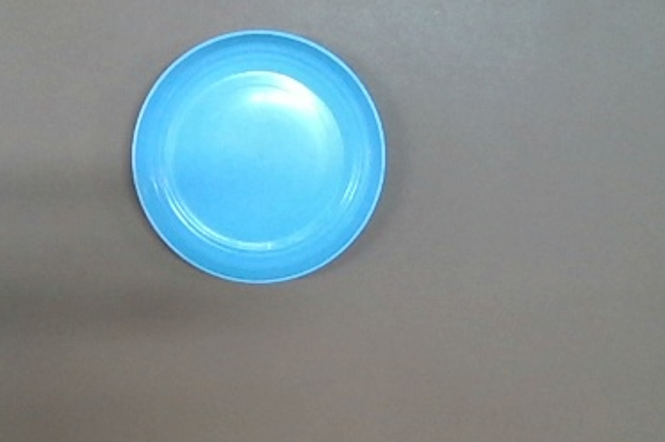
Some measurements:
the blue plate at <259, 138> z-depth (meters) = 0.55
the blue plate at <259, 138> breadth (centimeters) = 20
